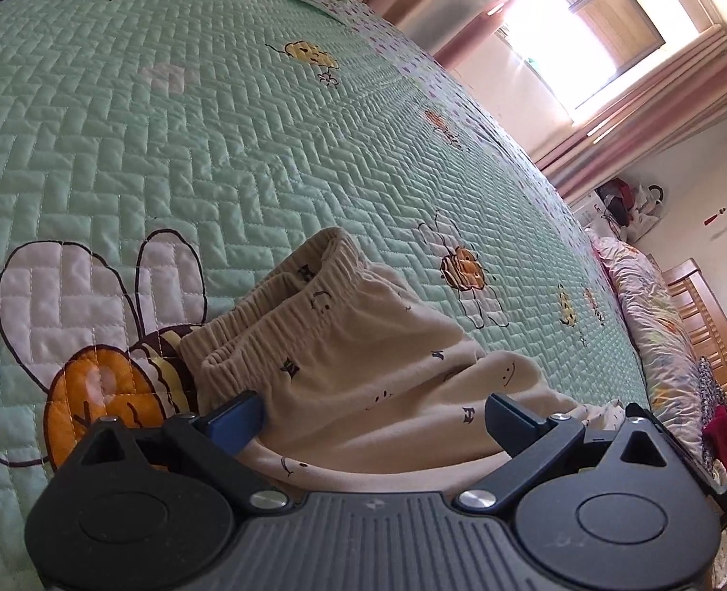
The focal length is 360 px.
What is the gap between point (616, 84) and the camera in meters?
1.895

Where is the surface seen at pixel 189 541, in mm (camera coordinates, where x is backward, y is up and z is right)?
(-45, -42, -30)

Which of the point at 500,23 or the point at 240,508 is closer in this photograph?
the point at 240,508

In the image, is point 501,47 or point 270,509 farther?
point 501,47

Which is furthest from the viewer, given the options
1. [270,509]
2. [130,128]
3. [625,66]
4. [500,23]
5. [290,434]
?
[625,66]

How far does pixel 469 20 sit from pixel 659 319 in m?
1.952

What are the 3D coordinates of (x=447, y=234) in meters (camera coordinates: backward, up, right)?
(-0.374, 0.066, 0.090)

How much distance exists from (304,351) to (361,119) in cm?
34.5

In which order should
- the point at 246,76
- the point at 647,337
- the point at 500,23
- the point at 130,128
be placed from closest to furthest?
the point at 130,128 < the point at 246,76 < the point at 647,337 < the point at 500,23

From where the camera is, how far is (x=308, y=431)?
143 millimetres

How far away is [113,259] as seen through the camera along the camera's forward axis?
14.0 centimetres

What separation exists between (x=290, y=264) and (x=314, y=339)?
0.048 m

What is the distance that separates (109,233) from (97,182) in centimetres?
3.7

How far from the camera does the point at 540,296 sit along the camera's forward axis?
49.7cm

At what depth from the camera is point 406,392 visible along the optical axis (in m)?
0.193

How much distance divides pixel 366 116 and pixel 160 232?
33.6cm

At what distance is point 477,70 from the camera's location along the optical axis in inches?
76.16

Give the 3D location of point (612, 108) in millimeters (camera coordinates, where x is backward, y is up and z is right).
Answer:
(-1762, 1320, 1699)

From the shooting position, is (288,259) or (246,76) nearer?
(288,259)

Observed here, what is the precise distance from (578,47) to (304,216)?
2.837 metres

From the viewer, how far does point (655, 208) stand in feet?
6.350

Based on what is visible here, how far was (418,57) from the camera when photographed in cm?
105.0

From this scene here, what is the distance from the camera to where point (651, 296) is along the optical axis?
1.189m
